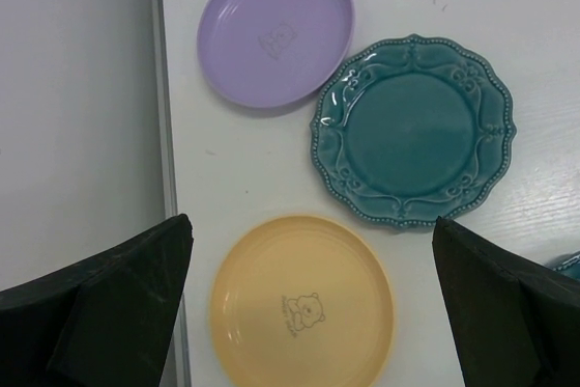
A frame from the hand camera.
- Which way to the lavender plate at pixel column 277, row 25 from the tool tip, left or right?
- left
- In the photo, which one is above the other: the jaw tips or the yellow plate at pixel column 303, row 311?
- the jaw tips
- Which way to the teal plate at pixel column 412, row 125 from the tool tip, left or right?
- right
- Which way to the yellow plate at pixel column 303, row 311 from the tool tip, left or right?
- left
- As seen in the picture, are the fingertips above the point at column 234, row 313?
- yes
